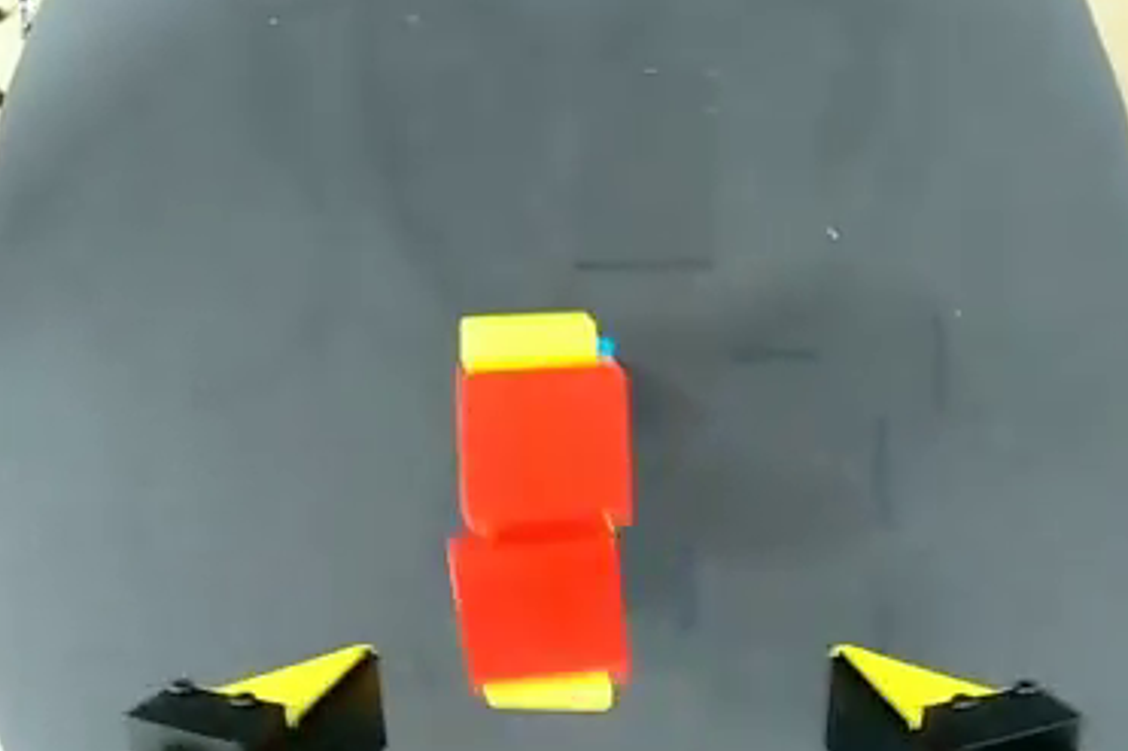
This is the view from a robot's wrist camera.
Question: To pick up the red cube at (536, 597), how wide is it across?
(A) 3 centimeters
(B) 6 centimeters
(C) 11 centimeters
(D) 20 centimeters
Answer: (A)

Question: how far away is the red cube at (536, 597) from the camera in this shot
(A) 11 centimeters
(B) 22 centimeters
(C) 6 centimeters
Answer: (A)

